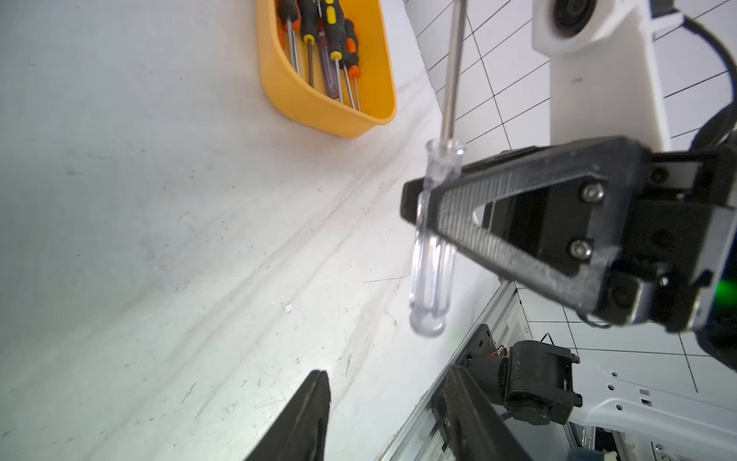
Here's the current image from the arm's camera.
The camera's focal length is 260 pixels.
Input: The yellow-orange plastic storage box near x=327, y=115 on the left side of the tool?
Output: yes
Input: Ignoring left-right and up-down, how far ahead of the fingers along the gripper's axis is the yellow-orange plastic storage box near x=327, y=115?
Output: 9.7 inches
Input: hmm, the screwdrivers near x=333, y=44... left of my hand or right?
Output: left
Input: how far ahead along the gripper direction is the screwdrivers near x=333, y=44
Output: 13.0 inches
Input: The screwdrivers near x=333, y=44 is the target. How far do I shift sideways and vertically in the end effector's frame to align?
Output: 2.3 inches to the left, 5.4 inches up
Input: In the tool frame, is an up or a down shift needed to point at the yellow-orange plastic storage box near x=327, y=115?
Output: up
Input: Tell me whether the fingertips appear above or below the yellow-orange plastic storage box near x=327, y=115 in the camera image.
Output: below
